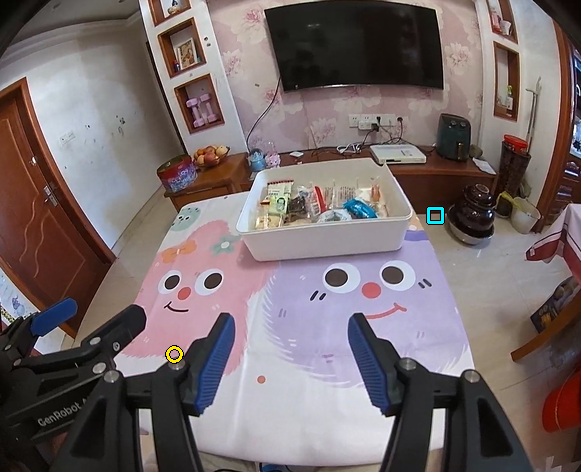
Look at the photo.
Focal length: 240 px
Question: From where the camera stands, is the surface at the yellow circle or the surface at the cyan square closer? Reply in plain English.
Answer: The surface at the yellow circle, by the look of it.

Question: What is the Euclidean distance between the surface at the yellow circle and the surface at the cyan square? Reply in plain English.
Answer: Somewhere around 1.686 m.

